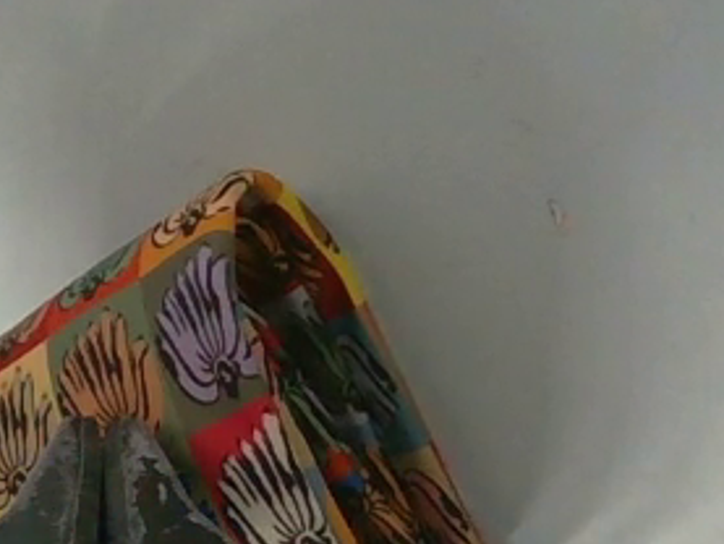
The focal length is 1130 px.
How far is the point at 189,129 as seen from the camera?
0.574ft

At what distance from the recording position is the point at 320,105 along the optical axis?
0.162 meters

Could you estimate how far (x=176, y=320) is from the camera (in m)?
0.141

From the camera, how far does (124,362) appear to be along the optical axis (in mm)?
145

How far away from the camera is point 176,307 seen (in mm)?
142

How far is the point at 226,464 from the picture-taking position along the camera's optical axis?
0.137 meters

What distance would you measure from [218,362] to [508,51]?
0.052 metres

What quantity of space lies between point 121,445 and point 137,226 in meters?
0.069

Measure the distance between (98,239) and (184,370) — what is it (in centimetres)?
6.2

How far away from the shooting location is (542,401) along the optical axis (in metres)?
0.158

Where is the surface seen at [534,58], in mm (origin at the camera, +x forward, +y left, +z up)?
(144, -20, 26)

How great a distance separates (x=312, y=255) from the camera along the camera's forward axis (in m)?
0.159

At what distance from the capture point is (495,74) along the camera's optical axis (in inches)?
5.79

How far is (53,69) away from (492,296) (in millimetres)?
84

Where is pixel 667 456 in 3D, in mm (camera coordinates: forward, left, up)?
(152, -37, -23)

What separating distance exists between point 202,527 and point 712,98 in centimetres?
7.5

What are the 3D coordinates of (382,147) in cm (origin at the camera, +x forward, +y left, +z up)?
(15.8, -0.2, 1.7)

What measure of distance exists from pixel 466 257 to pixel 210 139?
0.044 metres
